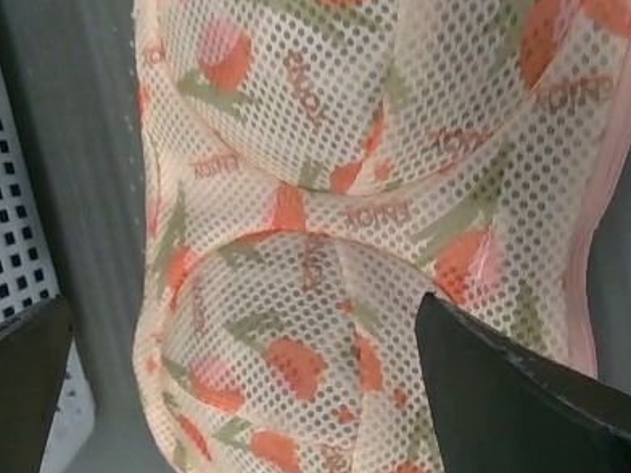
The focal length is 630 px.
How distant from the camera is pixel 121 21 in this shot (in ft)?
0.864

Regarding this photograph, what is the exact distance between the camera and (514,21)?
0.543ft

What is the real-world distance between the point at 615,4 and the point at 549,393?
0.113 m

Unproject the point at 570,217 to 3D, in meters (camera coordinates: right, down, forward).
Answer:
(0.070, -0.005, 0.181)

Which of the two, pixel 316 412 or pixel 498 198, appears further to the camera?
pixel 316 412

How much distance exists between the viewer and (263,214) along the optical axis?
0.220 m

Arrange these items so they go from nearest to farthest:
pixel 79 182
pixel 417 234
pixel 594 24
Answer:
pixel 594 24
pixel 417 234
pixel 79 182

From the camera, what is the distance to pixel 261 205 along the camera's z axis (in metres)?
0.220

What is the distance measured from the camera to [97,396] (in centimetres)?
32.4

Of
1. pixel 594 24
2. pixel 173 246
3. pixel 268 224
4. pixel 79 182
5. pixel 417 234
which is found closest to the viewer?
pixel 594 24

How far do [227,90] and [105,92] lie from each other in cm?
9.8

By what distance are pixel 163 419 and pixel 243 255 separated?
0.313ft

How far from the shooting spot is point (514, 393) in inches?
3.89

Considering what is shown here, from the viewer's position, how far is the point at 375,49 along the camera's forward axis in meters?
0.176

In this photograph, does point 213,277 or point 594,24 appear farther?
point 213,277

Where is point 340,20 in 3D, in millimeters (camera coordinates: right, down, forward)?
(7, -61, 178)

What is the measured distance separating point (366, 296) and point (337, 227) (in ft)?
0.079

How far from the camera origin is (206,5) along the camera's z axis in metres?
0.198

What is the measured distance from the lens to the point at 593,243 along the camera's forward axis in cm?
20.7

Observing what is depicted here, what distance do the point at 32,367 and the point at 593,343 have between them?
0.520 ft

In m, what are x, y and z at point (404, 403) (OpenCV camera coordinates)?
(0.028, 0.052, 0.202)

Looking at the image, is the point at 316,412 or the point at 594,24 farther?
the point at 316,412

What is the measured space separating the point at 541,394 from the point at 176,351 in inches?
7.07
